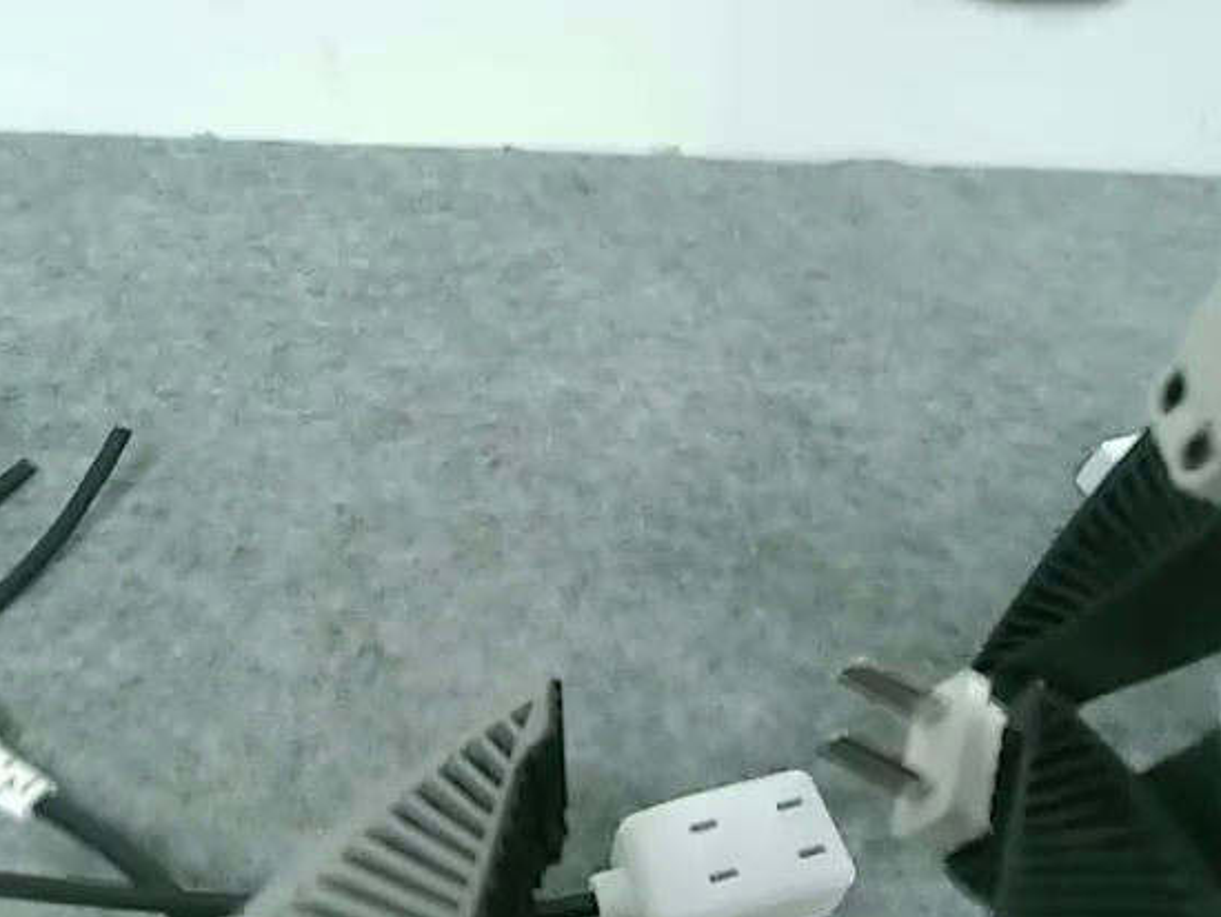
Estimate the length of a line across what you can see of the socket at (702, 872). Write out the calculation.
Real size ~ 5.6 cm
Edges: (595, 903), (841, 834)
Size in the image = sqrt((841 - 595)**2 + (903 - 834)**2) = 255 px
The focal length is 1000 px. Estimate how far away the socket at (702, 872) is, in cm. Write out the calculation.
Depth = focal length * real size / size in the image = 1000 * 5.6 / 255 = 22.0 cm
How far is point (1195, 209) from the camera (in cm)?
53.2
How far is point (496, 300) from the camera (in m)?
0.37
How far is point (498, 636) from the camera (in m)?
0.27
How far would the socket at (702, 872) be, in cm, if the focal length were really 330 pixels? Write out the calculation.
Depth = focal length * real size / size in the image = 330 * 5.6 / 255 = 7.2 cm
